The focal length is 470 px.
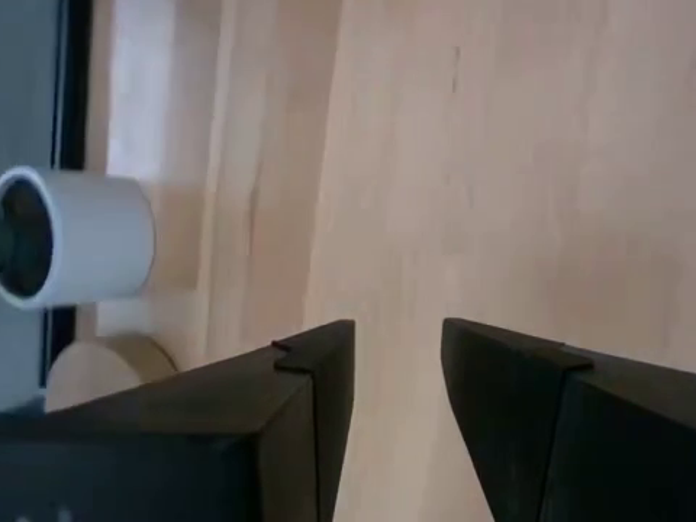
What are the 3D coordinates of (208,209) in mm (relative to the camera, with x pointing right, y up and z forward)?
(-99, 36, 331)

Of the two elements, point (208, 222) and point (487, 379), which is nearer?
point (487, 379)

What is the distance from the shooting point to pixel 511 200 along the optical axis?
0.761 feet

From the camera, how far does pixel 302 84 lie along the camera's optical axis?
0.292m

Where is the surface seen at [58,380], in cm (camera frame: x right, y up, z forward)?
(-21.6, -8.9, 34.9)

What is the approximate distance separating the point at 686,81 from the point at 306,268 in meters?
0.210

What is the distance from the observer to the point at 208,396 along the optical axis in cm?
5.2

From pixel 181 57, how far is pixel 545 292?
11.71 inches

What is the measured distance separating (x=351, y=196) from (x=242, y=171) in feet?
0.281

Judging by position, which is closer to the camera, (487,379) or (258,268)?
(487,379)

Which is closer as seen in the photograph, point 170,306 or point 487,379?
point 487,379

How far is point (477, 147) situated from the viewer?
0.240 meters

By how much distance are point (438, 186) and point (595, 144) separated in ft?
0.250

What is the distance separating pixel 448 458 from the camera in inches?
9.69

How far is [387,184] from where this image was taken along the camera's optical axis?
0.264 m

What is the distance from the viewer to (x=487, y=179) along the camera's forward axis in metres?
0.238

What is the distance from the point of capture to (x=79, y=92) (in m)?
0.402

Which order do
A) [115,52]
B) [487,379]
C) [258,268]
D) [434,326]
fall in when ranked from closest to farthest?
[487,379] < [434,326] < [258,268] < [115,52]

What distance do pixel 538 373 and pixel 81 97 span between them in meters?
0.449

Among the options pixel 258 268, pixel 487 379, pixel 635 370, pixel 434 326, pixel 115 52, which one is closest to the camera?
pixel 635 370

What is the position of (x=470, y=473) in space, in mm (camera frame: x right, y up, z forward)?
(63, -110, 240)

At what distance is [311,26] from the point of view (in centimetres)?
29.0

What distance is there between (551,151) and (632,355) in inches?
3.96
